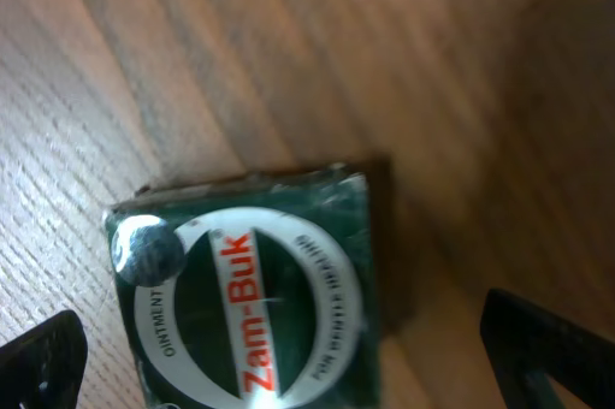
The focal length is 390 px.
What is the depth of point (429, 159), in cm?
11.3
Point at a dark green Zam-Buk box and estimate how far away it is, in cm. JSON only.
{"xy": [243, 260], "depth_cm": 9.2}
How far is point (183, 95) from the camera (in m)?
0.109
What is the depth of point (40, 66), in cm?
10.7
